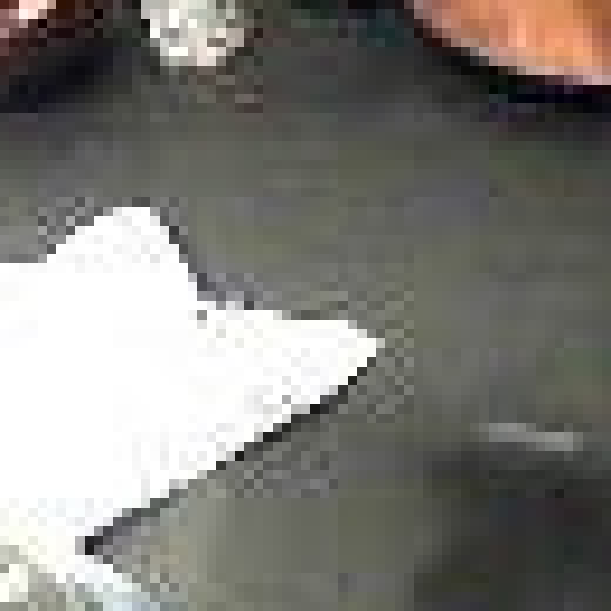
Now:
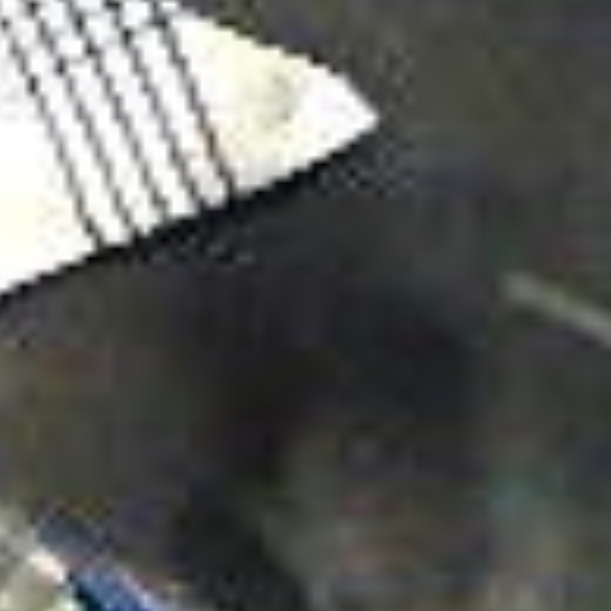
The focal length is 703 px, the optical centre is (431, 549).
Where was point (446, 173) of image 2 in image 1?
[436, 370]
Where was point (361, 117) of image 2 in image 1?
[367, 347]
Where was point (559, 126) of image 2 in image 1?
[514, 313]
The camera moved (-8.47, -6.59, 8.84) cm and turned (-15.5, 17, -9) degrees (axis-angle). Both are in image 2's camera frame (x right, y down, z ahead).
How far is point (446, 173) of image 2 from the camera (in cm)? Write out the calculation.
In image 1: (436, 370)
Lens distortion: too large to triangulate
Depth ≈ 24.3 cm
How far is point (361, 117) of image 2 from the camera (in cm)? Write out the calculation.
In image 1: (367, 347)
Lens distortion: too large to triangulate
Depth ≈ 22.5 cm
